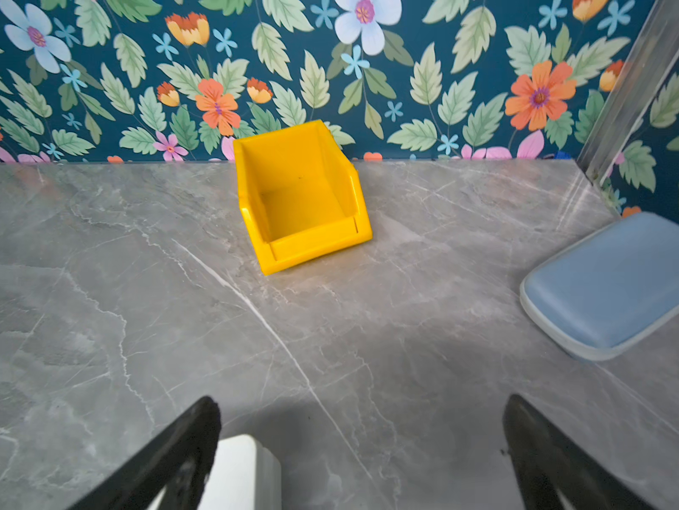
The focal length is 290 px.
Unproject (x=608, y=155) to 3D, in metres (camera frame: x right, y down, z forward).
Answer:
(0.363, -0.126, 0.365)

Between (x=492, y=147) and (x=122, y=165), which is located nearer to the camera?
(x=492, y=147)

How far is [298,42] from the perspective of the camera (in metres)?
0.38

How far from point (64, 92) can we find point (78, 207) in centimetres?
19.7

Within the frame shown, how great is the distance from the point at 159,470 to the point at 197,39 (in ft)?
1.60

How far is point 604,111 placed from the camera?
1.170ft

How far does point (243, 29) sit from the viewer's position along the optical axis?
0.38 meters

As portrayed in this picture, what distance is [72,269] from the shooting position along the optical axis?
0.37 metres

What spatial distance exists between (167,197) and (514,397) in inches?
19.38

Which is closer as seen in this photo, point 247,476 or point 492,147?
point 247,476

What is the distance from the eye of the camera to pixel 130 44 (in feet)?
1.37

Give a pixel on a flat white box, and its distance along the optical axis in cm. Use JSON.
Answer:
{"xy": [240, 468], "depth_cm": 16.2}

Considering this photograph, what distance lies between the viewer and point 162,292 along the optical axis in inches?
12.79

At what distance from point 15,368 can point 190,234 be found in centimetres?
19.2

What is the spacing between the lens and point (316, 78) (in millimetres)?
405

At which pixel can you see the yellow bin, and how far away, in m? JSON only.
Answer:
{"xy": [302, 199], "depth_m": 0.398}

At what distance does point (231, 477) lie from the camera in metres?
0.16

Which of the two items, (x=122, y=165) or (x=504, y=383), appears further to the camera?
(x=122, y=165)

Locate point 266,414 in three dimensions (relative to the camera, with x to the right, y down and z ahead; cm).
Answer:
(-5.6, 11.6, 23.0)
